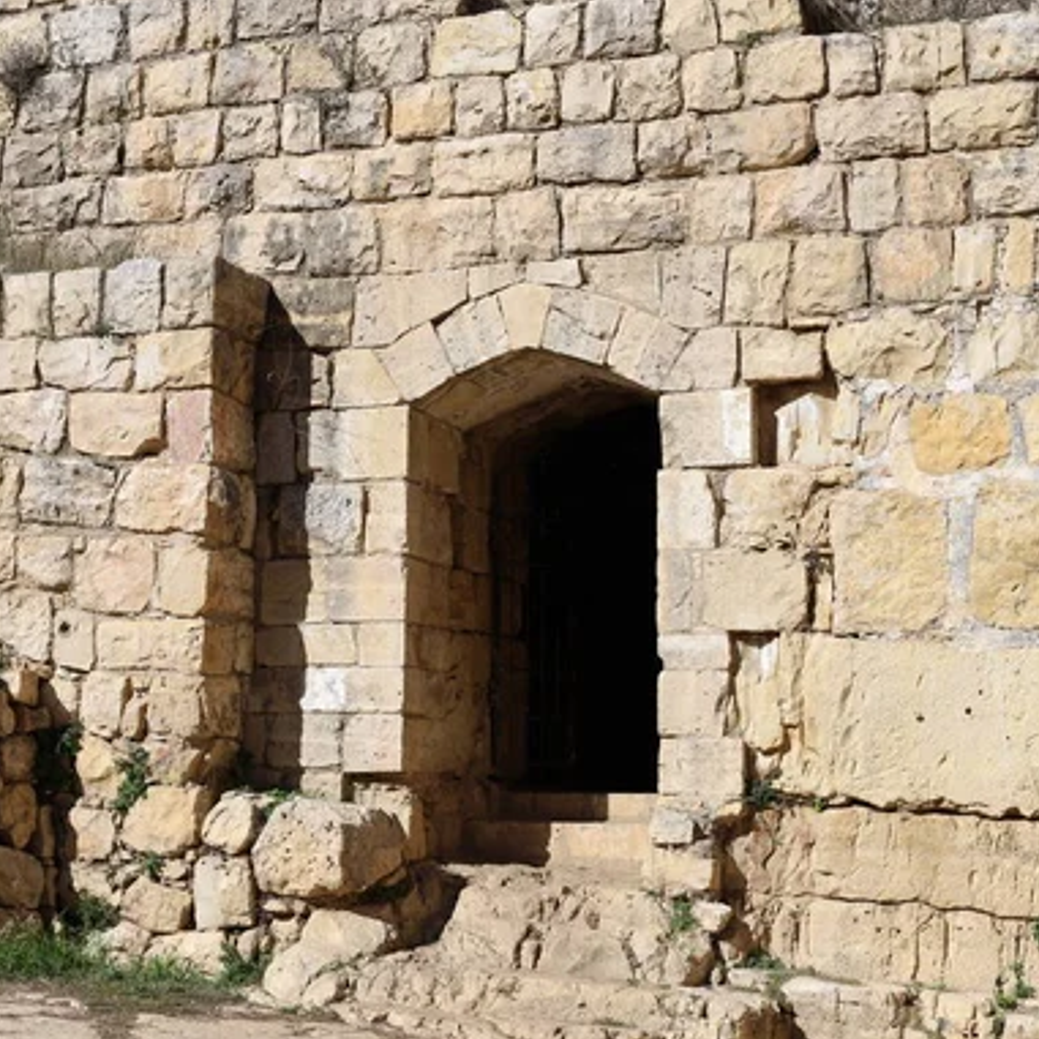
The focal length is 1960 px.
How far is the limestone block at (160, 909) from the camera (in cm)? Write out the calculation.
Opposite edges: (119, 905), (192, 905)
Real size ≈ 32.2 cm
Apparent size = 192 - 119 = 73 px
Distance from the camera = focal length × real size / apparent size = 1960 × 32.2 / 73 = 864.5 cm
